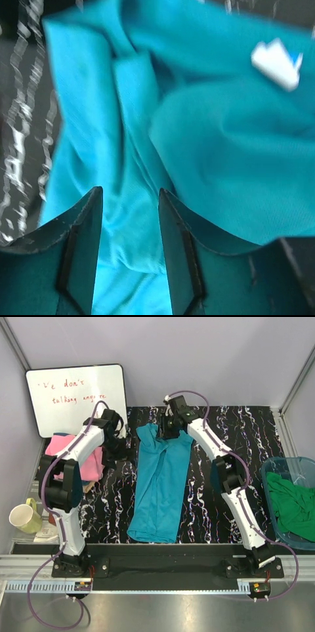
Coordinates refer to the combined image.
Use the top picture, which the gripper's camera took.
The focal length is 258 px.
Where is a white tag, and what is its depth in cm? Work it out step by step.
Pixel: (277, 56)
Edge pixels: (255, 46), (299, 76)
Size in pixels = √((299 − 255)² + (76 − 46)²) = 53 px
True size ≈ 2.9 cm
Depth = focal length × true size / size in pixels = 258 × 2.9 / 53 = 14.1 cm
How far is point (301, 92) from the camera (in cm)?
14.0
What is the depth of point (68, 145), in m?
0.210
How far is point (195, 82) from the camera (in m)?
0.161
